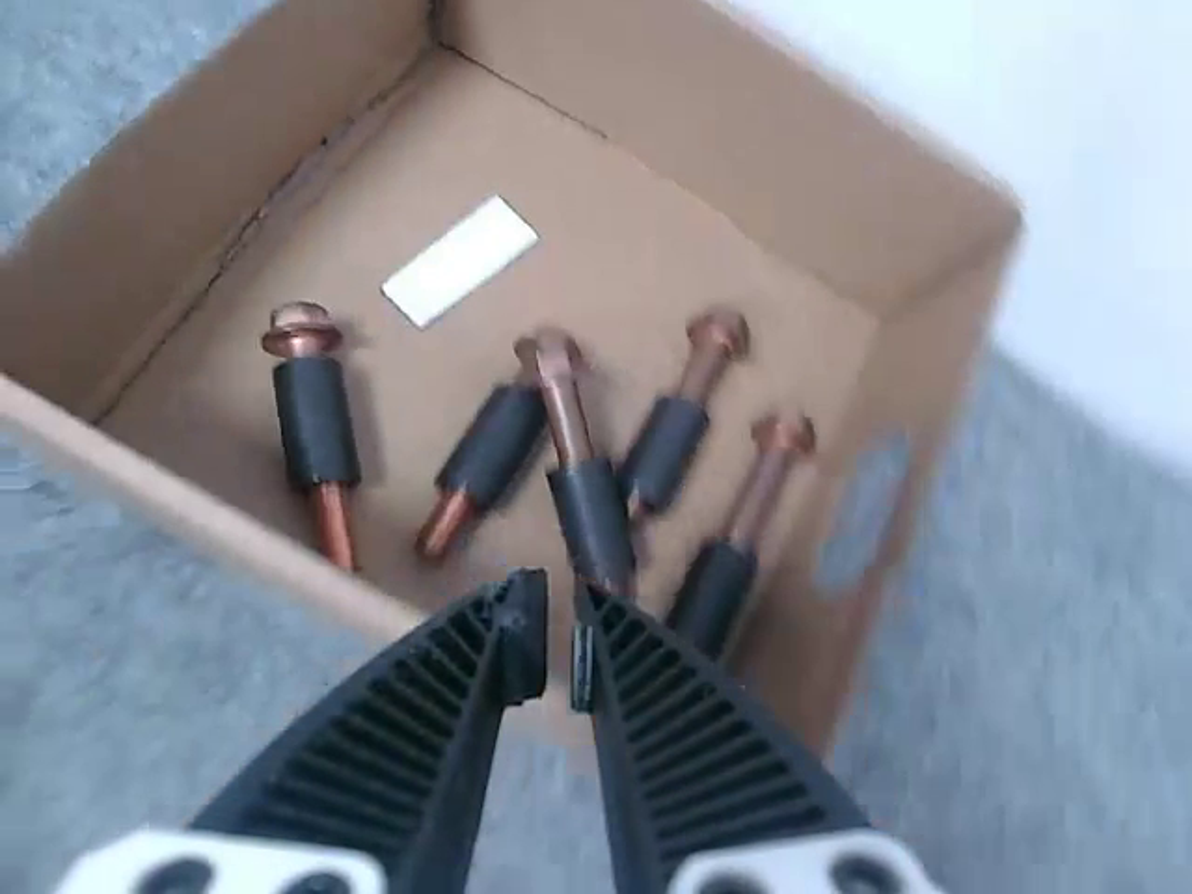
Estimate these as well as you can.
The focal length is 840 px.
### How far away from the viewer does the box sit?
27.5 centimetres

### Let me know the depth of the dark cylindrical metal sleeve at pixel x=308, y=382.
22.0 centimetres

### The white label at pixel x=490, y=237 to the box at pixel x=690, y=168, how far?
7.0 centimetres

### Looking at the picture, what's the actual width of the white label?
1.9 centimetres

